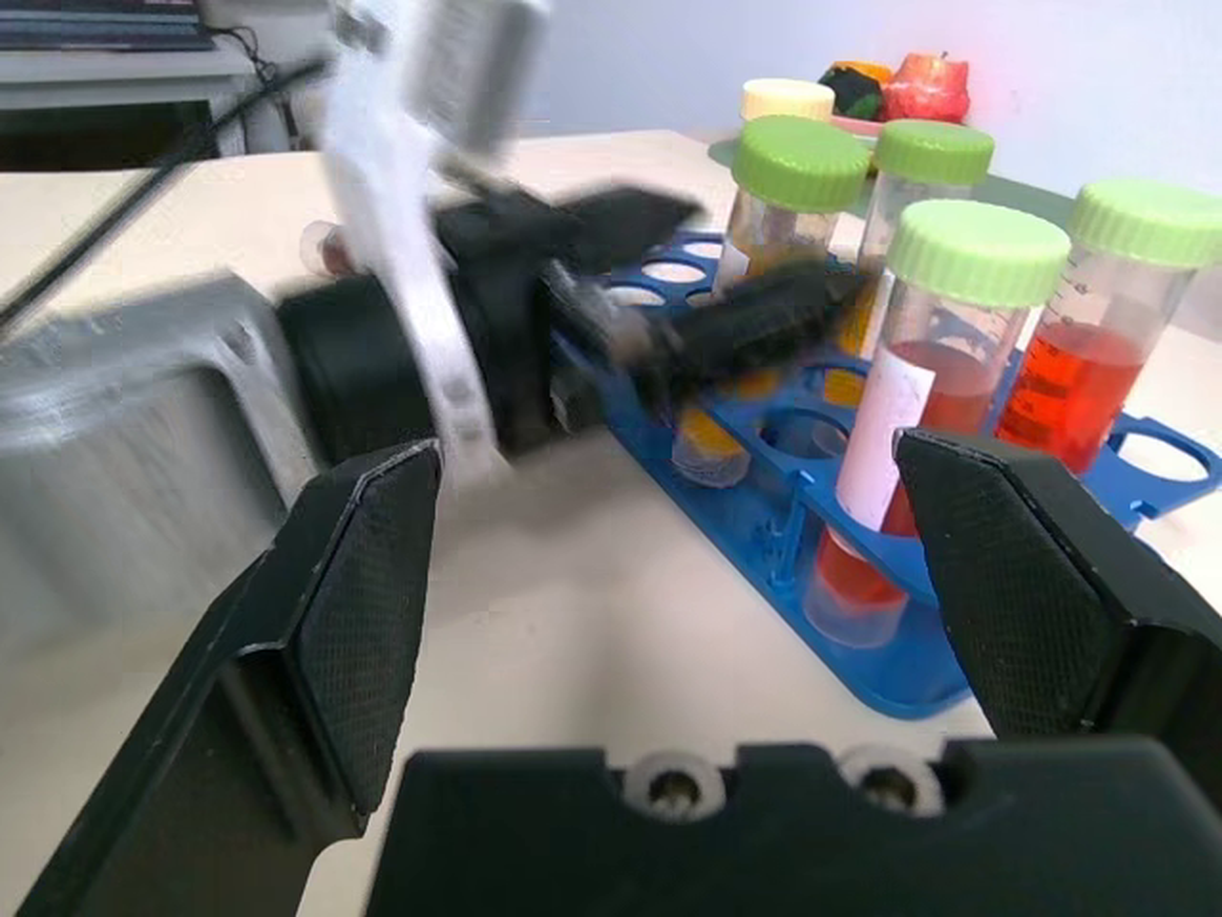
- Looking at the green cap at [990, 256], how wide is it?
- About 3.4 cm
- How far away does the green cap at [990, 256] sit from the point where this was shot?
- About 14.9 cm
